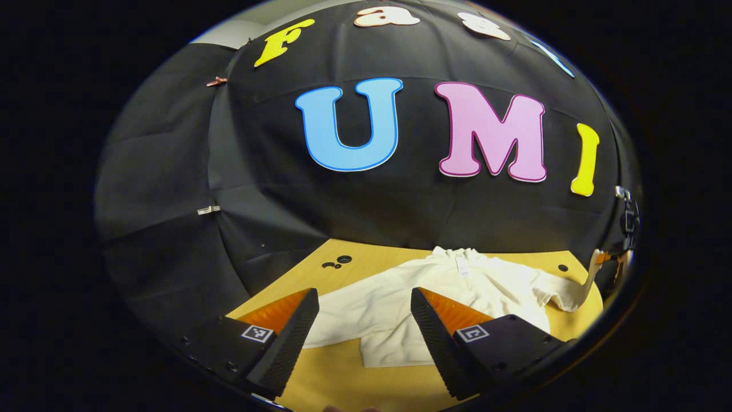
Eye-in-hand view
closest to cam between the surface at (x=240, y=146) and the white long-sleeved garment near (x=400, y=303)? The white long-sleeved garment near (x=400, y=303).
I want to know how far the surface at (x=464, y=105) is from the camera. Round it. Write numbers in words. Thirty-five centimetres.
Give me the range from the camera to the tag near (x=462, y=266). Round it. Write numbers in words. Fifty-one centimetres.
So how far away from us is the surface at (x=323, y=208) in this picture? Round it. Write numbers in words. Sixty-eight centimetres.
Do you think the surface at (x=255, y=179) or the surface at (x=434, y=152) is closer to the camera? The surface at (x=434, y=152).
